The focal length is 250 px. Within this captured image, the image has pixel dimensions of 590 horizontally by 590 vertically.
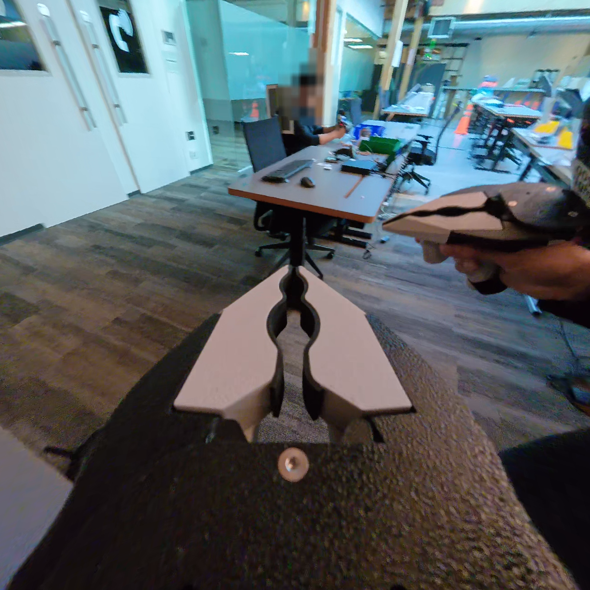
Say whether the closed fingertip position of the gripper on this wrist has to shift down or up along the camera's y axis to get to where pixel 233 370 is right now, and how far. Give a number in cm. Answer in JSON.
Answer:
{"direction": "down", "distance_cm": 3.7}

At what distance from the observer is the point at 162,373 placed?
7.3 centimetres

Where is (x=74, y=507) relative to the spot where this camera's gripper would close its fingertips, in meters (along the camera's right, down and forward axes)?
(-0.042, 0.055, -0.105)

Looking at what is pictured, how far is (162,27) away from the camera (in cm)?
291.2

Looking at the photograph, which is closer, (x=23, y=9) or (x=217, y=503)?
(x=217, y=503)

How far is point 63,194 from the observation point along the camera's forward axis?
8.258ft

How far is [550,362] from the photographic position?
1409 millimetres

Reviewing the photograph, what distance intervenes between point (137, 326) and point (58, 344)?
16.08 inches

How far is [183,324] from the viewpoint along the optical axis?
1566 millimetres

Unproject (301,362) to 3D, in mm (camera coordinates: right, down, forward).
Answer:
(37, 381, 1397)

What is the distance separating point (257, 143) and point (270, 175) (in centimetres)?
33.9

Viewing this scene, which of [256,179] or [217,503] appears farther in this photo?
[256,179]

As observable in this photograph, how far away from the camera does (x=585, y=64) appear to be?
4.28 m

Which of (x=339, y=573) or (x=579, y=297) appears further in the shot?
(x=579, y=297)

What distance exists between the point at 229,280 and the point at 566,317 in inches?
72.34

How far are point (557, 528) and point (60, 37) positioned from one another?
395.0cm

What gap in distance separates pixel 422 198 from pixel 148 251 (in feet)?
11.08

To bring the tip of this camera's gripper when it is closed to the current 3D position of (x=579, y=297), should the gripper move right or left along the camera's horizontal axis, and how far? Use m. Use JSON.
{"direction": "right", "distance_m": 0.281}

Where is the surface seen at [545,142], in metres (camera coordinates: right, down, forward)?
(2.478, -1.504, 2.444)

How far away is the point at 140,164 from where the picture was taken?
123.07 inches

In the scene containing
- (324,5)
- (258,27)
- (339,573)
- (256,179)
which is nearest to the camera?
(339,573)

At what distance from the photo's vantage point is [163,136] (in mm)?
3290

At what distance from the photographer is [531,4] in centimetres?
420.9

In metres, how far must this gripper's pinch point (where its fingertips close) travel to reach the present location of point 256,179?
1.40

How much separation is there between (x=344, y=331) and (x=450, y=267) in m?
2.42

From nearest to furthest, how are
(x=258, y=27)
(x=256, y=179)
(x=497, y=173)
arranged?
1. (x=256, y=179)
2. (x=258, y=27)
3. (x=497, y=173)

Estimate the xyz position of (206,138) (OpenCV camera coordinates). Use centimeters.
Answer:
(-142.6, -252.7, 399.6)
